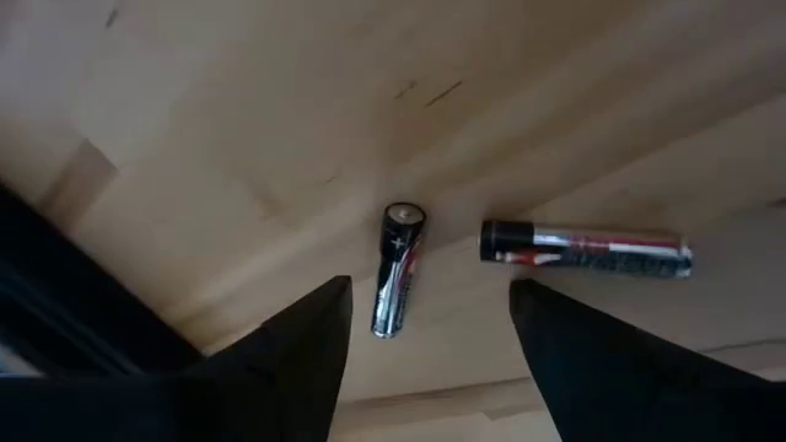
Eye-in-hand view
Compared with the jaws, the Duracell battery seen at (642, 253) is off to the right.
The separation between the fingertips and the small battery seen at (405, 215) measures 26 mm.
